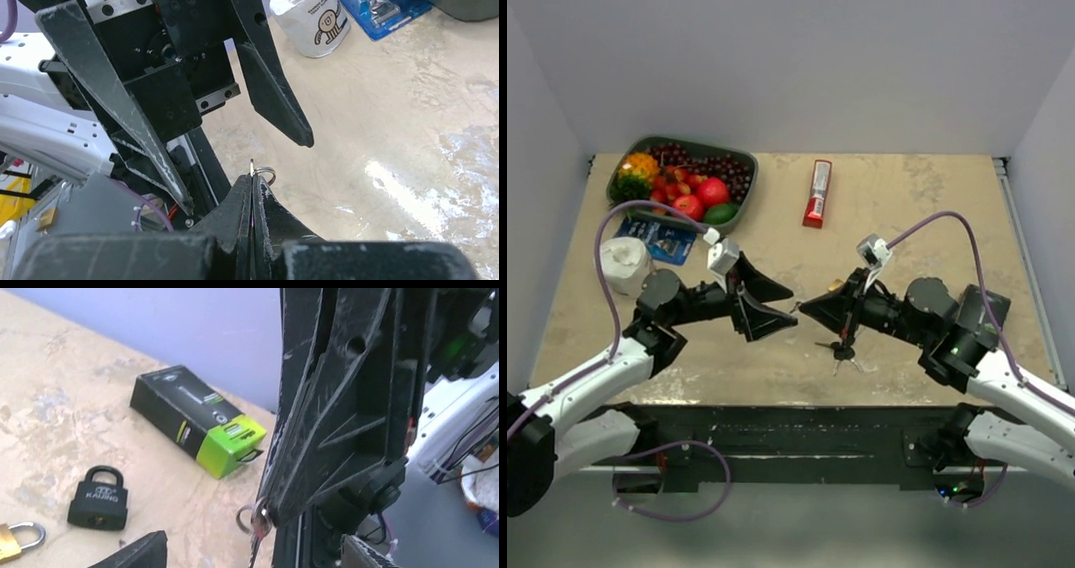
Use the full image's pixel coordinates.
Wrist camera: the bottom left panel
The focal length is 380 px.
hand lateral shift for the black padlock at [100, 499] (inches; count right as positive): -6.9
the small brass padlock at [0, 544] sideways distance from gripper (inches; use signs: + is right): -9.4
